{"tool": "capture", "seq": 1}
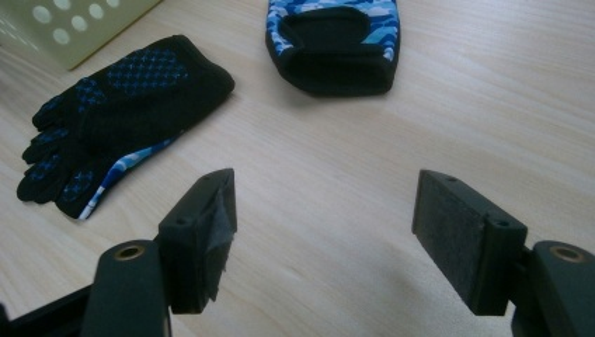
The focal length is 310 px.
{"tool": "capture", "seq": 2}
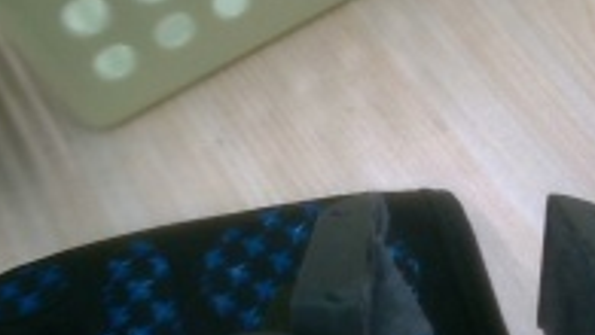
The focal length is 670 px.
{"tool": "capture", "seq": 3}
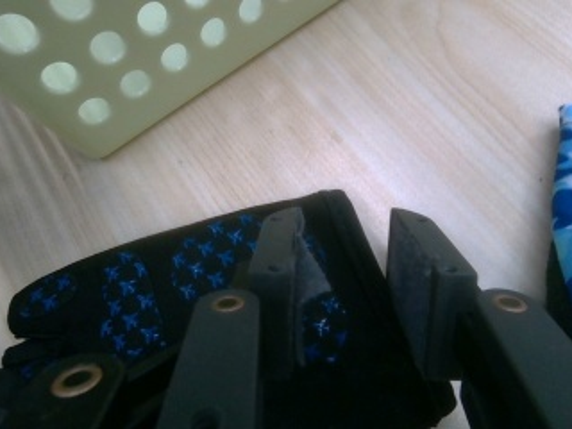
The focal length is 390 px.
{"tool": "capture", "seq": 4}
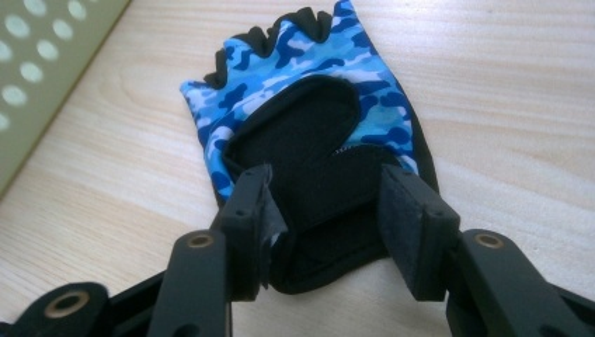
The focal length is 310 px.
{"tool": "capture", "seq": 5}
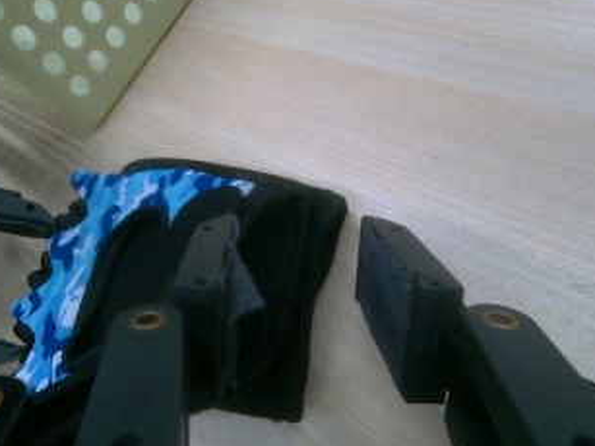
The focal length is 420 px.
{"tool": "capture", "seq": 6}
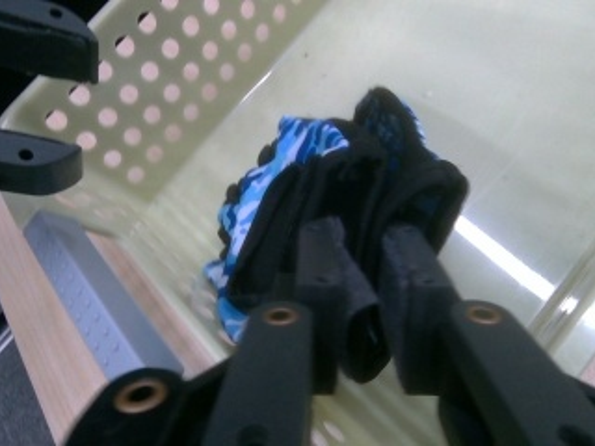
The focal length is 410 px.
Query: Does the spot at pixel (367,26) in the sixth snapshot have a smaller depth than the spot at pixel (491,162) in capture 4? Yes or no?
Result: no
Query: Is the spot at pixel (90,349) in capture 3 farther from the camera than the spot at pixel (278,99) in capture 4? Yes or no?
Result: no
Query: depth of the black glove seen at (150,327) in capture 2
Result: about 0.139 metres
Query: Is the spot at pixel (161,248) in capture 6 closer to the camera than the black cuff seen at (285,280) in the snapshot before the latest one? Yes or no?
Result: no
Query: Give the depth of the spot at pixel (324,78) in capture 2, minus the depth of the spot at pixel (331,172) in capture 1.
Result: 0.024 metres
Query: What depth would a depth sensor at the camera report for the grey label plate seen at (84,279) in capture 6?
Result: about 0.119 metres
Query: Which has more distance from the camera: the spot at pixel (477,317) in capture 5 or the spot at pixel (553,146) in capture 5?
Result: the spot at pixel (553,146) in capture 5
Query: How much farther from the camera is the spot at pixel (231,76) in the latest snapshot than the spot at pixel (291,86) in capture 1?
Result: 0.043 metres
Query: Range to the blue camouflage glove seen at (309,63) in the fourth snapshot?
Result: about 0.138 metres
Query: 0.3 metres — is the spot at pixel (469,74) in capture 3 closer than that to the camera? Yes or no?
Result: yes
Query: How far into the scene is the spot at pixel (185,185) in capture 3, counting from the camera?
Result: about 0.137 metres
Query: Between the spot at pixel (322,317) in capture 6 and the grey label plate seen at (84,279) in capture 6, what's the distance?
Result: about 0.080 metres
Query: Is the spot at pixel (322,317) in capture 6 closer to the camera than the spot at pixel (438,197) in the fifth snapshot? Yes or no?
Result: yes
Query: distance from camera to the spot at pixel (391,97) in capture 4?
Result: about 0.114 metres
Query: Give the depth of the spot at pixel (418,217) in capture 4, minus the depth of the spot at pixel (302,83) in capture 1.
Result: -0.104 metres
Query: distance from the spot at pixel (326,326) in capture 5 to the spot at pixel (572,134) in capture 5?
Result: about 0.090 metres
